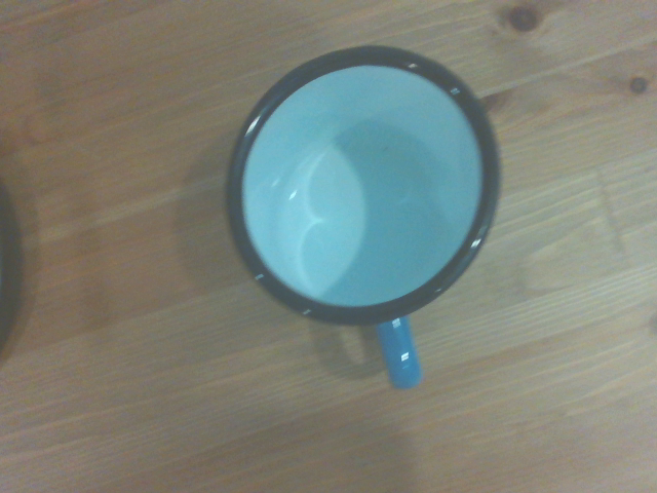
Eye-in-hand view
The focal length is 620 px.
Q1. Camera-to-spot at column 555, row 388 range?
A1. 27.6 cm

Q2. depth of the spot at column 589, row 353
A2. 27.6 cm

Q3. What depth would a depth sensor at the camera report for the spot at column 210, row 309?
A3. 29.0 cm

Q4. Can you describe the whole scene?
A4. A mug with a light blue inside, a dark rim and a blue handle sits on a wooden surface, seen from above. Part of a dark object with a curved edge shows at the left side of the photo. The wood has visible grain and a few knots.

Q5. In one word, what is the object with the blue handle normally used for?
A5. Drinking

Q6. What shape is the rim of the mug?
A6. The rim of the mug is round.

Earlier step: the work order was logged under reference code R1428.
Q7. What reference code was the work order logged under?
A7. The work order was logged under reference code R1428.

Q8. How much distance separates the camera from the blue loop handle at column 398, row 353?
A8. 26.3 cm

